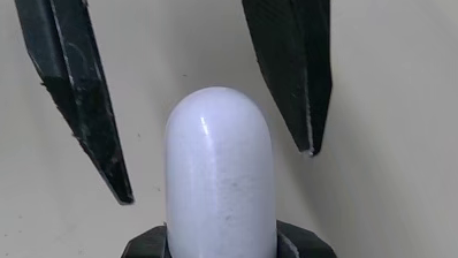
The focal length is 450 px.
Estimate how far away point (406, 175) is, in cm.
21.3
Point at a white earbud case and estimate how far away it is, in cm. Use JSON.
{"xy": [216, 217], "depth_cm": 7.6}
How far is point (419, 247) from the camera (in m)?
0.200
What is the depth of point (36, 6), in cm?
10.0
